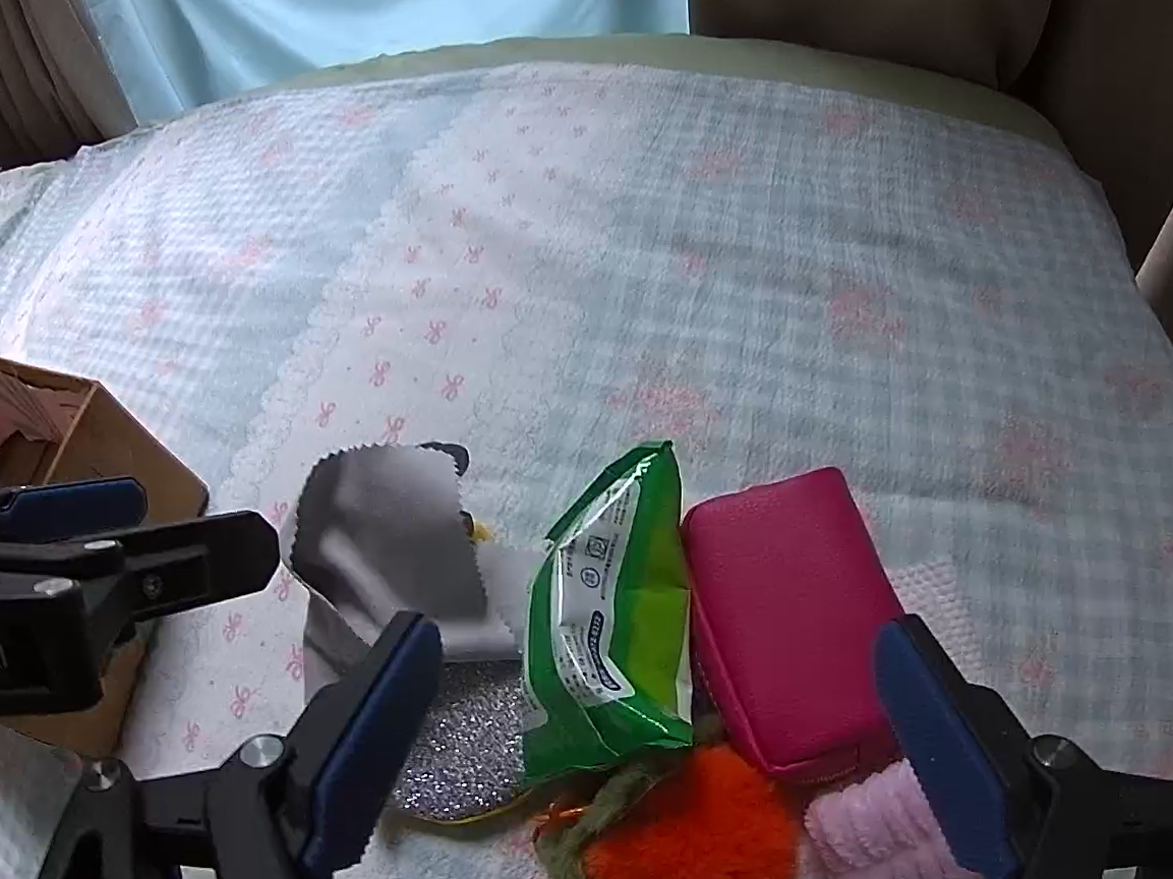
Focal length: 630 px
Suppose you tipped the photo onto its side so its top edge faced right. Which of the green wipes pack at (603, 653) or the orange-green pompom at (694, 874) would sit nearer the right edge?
The green wipes pack
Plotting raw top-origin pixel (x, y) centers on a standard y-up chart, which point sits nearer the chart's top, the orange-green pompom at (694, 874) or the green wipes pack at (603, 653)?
The orange-green pompom
